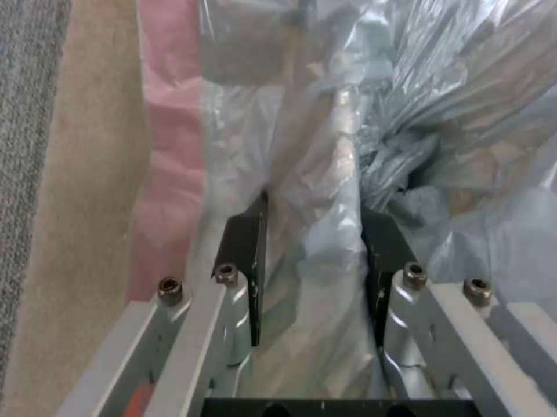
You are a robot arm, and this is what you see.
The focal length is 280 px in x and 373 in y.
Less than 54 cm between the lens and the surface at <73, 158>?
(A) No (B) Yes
(B) Yes
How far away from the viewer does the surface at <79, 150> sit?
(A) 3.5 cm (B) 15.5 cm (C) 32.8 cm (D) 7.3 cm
(C) 32.8 cm
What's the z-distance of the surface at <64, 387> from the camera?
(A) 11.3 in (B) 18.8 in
(A) 11.3 in
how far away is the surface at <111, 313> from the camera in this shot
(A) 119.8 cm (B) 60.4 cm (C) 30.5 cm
(C) 30.5 cm
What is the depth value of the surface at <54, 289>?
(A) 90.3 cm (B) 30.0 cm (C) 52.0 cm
(B) 30.0 cm
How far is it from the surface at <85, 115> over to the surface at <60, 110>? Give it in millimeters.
27 mm
